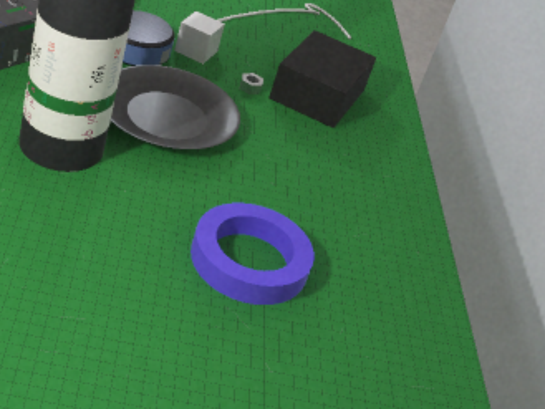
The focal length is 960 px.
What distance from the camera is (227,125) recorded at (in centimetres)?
107.1

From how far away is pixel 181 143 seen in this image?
1025mm

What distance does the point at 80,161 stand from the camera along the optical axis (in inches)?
37.55

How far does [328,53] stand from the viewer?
118.5cm

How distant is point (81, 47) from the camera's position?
0.866 meters

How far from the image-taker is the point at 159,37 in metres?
1.141

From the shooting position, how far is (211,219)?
3.022ft

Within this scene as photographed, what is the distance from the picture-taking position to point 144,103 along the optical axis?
1.079m

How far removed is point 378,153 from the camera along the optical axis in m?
1.136
